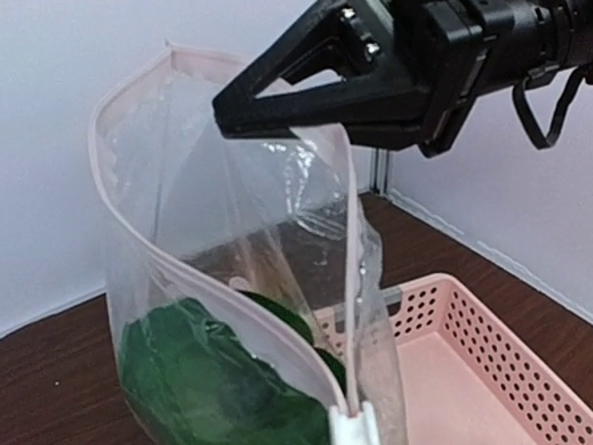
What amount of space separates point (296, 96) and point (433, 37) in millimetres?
55

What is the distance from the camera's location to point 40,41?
0.464 metres

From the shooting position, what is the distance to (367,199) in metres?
0.816

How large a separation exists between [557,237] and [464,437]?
1.162 ft

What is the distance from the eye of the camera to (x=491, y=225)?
68.4 centimetres

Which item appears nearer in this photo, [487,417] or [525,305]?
[487,417]

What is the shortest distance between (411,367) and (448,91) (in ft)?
1.259

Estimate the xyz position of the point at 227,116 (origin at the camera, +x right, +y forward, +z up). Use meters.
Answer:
(-0.028, 0.173, 0.042)

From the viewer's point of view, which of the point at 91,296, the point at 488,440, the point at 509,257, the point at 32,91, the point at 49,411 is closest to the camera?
the point at 488,440

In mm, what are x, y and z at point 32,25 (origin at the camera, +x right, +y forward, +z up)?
(-322, 451, 242)

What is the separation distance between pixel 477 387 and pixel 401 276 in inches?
8.43

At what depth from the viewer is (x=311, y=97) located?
0.163 metres

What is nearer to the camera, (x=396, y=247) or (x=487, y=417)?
(x=487, y=417)

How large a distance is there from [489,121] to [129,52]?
525mm

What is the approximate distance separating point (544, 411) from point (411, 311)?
0.183 m

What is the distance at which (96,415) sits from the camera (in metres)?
0.427

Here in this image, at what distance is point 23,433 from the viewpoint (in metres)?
0.400

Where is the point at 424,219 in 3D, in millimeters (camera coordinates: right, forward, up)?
(224, 766, 8)

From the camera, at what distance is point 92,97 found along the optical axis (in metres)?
0.531

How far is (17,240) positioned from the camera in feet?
1.754

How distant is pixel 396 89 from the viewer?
152 mm

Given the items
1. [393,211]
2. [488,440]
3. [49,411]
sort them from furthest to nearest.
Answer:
1. [393,211]
2. [49,411]
3. [488,440]

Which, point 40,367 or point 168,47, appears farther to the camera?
point 168,47
